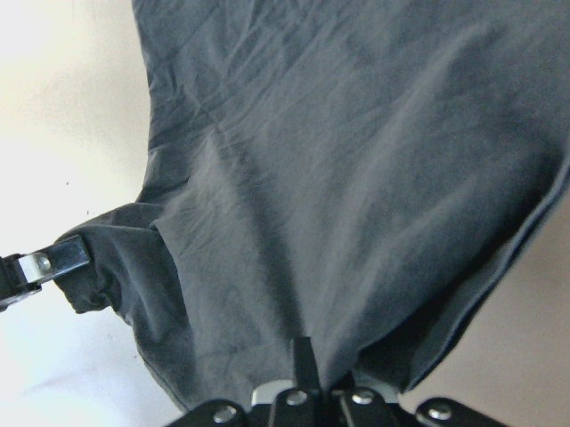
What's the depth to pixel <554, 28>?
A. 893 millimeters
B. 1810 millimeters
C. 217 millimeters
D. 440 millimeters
C.
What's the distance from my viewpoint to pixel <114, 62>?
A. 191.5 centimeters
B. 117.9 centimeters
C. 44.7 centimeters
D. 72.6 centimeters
C.
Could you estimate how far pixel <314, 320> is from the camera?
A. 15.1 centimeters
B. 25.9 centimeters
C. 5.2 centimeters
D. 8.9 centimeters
B.
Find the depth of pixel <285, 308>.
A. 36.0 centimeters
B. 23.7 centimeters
B.
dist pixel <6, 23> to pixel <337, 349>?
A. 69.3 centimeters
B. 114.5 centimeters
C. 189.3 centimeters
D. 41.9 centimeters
A.
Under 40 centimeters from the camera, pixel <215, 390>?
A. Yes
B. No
A.
